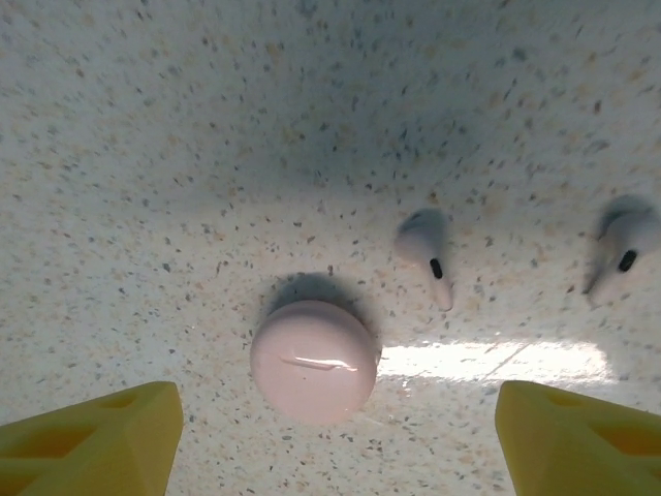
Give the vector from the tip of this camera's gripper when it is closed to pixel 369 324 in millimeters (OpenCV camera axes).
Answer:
(13, -6, 66)

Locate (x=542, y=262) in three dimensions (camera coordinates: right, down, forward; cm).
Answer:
(7.3, 0.4, 13.9)

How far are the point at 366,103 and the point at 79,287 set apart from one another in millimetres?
155

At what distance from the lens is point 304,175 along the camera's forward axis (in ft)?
0.50

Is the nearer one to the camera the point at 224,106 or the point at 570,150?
the point at 570,150

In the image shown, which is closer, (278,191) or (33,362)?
(278,191)

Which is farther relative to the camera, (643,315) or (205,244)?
(205,244)

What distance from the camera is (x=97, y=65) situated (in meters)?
0.16

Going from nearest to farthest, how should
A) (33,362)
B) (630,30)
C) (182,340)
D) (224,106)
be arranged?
(630,30) < (224,106) < (182,340) < (33,362)

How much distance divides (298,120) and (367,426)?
12.6 cm

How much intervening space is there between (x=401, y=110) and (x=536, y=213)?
5.8 centimetres

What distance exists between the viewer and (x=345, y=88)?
0.14 metres

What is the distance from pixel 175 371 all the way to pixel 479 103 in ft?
0.55

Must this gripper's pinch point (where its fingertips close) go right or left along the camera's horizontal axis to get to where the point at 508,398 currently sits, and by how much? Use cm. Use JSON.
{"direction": "right", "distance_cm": 3.7}

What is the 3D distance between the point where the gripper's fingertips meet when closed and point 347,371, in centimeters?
5.3

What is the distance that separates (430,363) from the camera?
157mm

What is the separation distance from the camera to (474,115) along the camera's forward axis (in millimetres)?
134

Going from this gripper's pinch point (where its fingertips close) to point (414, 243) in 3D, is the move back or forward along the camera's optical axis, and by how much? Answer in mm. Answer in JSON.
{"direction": "forward", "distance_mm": 49}

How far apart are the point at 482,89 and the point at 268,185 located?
0.08 metres

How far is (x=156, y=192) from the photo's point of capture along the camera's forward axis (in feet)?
0.55

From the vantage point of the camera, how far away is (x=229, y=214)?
16.2 centimetres

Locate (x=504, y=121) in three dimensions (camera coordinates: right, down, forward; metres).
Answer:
(0.057, -0.043, 0.132)

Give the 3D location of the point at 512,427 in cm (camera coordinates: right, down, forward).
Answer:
(3.9, 3.8, 8.6)

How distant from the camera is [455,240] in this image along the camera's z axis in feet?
0.47

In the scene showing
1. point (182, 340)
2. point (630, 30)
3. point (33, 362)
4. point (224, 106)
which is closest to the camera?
point (630, 30)

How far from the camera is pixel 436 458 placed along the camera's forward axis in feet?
0.54

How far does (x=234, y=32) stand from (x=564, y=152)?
12.1cm
